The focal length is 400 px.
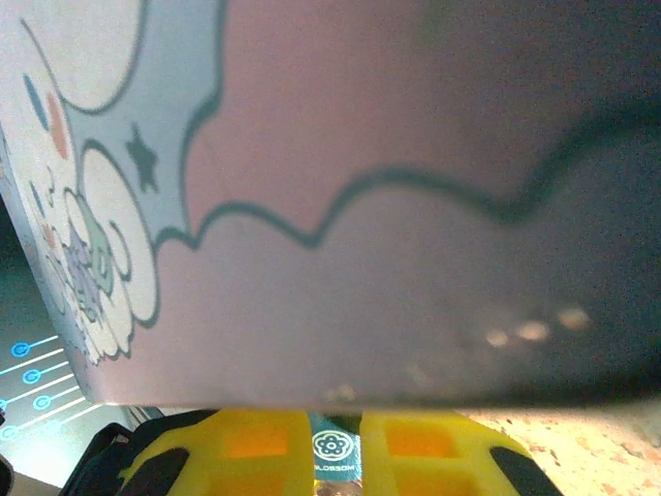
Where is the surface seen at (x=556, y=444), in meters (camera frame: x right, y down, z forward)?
(0.053, 0.046, 0.094)

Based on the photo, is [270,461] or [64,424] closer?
[270,461]

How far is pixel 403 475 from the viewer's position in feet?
0.186

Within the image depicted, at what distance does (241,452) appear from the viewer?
65 millimetres

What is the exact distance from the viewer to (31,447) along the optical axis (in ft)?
1.629

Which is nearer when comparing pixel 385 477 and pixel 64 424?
pixel 385 477

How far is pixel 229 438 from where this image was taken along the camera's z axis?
6.8 cm

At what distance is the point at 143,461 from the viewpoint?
61 millimetres

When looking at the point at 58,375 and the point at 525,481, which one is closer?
the point at 525,481

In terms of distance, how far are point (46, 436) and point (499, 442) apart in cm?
62.1

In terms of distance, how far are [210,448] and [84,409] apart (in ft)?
1.897

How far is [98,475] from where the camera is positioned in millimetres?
131

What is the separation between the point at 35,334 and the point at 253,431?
0.546 metres

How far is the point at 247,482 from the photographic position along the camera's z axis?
5.9 centimetres

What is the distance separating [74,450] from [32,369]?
127 millimetres

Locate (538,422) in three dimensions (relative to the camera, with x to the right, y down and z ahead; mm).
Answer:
(49, 42, 95)

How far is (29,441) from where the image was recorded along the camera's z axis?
0.494m
